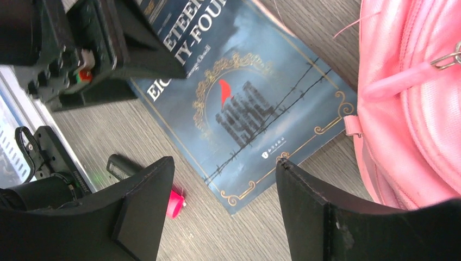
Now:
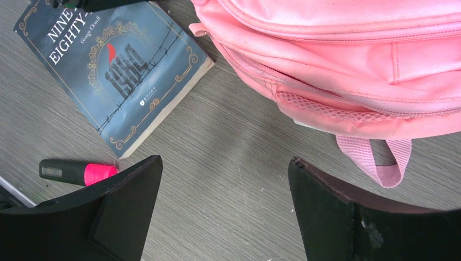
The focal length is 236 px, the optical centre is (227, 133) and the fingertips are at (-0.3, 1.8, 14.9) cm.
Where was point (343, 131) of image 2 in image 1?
out of view
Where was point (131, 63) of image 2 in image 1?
[252, 106]
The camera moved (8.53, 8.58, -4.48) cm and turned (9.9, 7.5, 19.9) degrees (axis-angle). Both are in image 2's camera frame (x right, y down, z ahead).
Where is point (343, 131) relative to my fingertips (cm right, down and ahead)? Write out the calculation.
Match in image 1: out of view, so can't triangulate
Depth by eye ~ 16.2 cm
Right of the camera = (x - centre x) * depth / focal length = (343 - 227) * 16.2 / 236 = 8.0 cm
Down from the camera = (y - centre y) * depth / focal length = (131 - 133) * 16.2 / 236 = -0.1 cm
Offset = (right, down, depth) - fingertips = (8.0, -0.1, 16.2) - (-0.3, 1.8, 14.9) = (8.3, -1.9, 1.3) cm
Between the fingers? no
